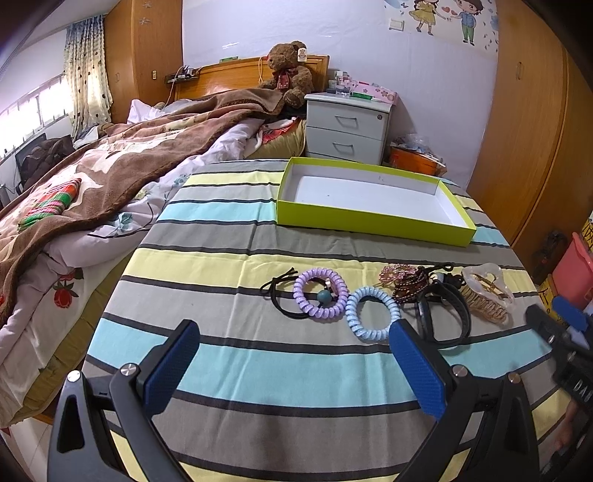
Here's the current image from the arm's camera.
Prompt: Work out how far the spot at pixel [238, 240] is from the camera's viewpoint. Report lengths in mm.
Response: Approximately 257 mm.

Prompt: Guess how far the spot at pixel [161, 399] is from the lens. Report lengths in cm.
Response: Approximately 6.3 cm.

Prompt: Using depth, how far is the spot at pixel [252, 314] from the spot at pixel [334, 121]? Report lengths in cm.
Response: Approximately 102.2 cm.

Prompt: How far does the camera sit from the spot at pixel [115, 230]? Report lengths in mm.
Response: Approximately 383 mm.

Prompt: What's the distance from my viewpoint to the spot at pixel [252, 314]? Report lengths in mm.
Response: Approximately 191 mm.

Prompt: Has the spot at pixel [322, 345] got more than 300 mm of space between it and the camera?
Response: No.

